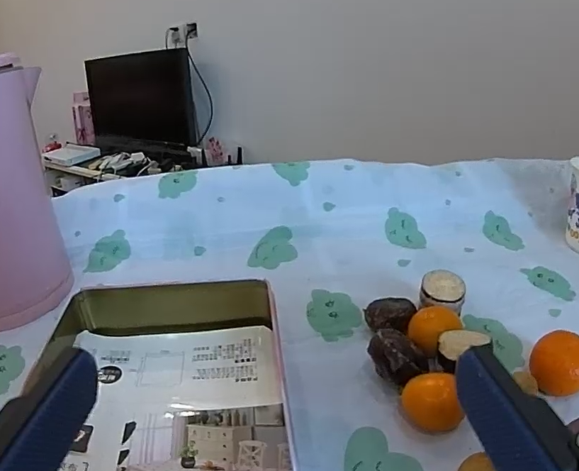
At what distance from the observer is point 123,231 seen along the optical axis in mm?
447

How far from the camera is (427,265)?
41.0 cm

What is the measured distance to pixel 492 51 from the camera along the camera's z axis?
1184 millimetres

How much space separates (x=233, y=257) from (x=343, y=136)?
4.057ft

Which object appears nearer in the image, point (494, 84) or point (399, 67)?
point (494, 84)

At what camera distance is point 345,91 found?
1.51 meters

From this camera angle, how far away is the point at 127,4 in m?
1.90

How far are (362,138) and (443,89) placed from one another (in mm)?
357

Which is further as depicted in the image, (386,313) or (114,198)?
(114,198)

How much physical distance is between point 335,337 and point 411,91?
126.6 centimetres

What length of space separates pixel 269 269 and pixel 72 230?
230 millimetres

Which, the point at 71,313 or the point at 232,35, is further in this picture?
the point at 232,35

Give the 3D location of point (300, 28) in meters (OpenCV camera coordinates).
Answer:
(0.047, -0.778, 1.499)

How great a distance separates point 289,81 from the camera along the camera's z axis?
1.61m

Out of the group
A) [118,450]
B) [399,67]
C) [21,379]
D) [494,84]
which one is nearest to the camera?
[118,450]

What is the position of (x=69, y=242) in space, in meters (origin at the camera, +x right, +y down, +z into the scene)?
(-0.245, 0.009, 0.439)

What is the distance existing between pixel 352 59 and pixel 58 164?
1.59 meters

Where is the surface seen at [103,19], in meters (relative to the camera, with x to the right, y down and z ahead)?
(-1.025, -1.193, 2.024)

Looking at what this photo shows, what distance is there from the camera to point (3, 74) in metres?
0.28

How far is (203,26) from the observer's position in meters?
1.72

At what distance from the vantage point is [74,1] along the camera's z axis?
6.897 feet

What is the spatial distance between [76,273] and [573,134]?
139.1 centimetres

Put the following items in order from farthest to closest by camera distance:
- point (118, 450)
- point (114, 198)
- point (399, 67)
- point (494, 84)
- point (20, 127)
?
point (399, 67)
point (494, 84)
point (114, 198)
point (20, 127)
point (118, 450)
